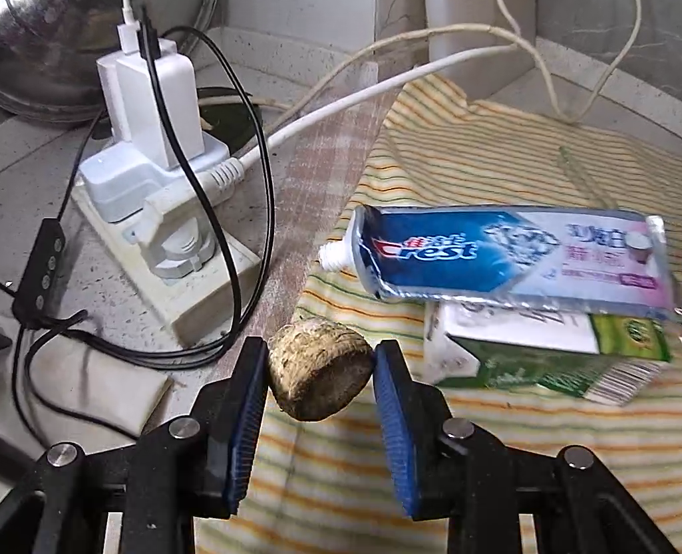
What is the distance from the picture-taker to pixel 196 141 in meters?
0.188

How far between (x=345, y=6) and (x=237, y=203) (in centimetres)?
22.0

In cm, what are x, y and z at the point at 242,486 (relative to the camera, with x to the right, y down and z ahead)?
(-1.9, 4.3, 7.4)

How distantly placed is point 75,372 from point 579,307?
0.226 metres

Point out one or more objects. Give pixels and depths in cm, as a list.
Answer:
- green carton [550,353]: 13.7 cm
- flattened Crest toothpaste tube [510,257]: 15.1 cm
- rough brown corn cob stub [321,370]: 10.5 cm

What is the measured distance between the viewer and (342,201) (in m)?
0.250

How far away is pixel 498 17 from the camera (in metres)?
0.333

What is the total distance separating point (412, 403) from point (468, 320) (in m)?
0.056

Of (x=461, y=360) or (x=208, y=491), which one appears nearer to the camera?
(x=208, y=491)

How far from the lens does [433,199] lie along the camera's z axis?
0.243 meters

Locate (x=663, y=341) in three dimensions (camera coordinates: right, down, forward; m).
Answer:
(0.137, 0.030, 0.132)

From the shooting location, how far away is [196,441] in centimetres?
7.4

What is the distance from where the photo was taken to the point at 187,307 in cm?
17.2

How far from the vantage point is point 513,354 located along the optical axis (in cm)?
14.3

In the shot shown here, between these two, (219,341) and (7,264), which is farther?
(7,264)

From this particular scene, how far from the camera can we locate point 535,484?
6.6 centimetres

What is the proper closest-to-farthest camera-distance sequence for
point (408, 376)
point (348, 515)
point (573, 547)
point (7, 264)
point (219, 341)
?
point (573, 547) → point (408, 376) → point (348, 515) → point (219, 341) → point (7, 264)

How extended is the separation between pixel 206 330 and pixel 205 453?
116mm
